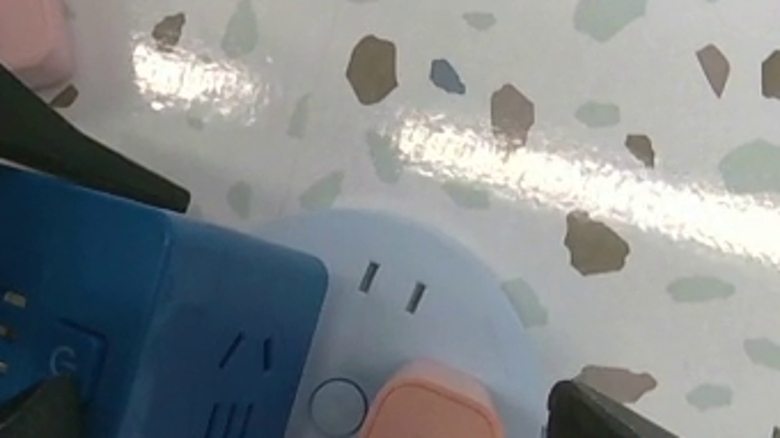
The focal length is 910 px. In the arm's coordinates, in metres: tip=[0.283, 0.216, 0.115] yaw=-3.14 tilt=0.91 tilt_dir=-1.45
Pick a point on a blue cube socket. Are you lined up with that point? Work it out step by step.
Blue cube socket: at (177, 317)
Going straight down, the gripper lands at: (372, 369)
Offset right in the picture ≈ -0.025 m
Offset up in the picture ≈ 0.015 m
Picture right, in the arm's axes = (cos(yaw), sin(yaw)) = (cos(-3.14), sin(-3.14)) = (-1.000, -0.002)
Picture up, in the arm's axes = (-sin(yaw), cos(yaw)) = (0.002, -1.000)
Move = offset right × picture right + offset up × picture up = -0.025 × (-1.000, -0.002) + 0.015 × (0.002, -1.000) = (0.025, -0.015) m
Target = tip + move = (0.283, 0.216) + (0.025, -0.015) = (0.308, 0.201) m
Distance to move = √(0.025² + (-0.015)²) = 0.029 m
Lined up (within 0.02 m)? 0.029 ≥ 0.02, so no
